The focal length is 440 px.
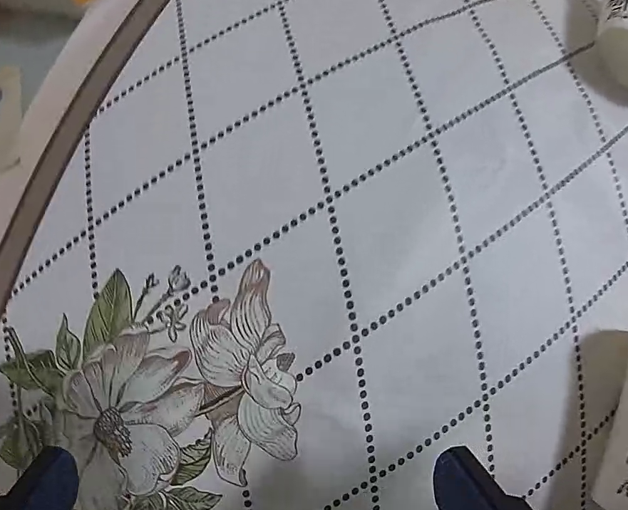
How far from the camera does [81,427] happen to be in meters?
0.17

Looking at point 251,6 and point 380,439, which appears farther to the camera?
point 251,6

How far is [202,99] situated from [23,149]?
0.345 ft

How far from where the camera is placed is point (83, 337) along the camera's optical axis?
18.2cm

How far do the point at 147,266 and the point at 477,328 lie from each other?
0.15 m

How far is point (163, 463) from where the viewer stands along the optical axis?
171mm

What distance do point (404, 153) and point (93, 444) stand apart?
8.01 inches

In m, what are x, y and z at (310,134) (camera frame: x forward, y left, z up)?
(0.206, 0.001, 0.058)

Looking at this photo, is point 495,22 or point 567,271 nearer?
point 567,271

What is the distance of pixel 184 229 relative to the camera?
0.19 meters

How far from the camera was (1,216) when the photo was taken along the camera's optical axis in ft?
0.63

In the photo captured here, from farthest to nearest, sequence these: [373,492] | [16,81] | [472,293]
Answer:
[16,81] > [472,293] > [373,492]

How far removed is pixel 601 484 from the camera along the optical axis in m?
0.17

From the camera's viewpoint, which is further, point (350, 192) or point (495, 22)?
point (495, 22)

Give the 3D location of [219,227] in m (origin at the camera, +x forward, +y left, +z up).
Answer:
(0.195, 0.043, 0.013)

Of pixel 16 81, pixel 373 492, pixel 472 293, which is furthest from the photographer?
pixel 16 81

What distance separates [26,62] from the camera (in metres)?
0.22

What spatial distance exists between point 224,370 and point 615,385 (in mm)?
203

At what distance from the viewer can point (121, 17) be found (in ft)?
0.72

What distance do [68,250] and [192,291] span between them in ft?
0.23

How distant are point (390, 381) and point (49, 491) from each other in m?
0.14

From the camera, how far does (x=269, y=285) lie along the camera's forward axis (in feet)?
0.62

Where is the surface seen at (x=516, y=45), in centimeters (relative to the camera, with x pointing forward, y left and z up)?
(22.5, -12.6, 13.1)
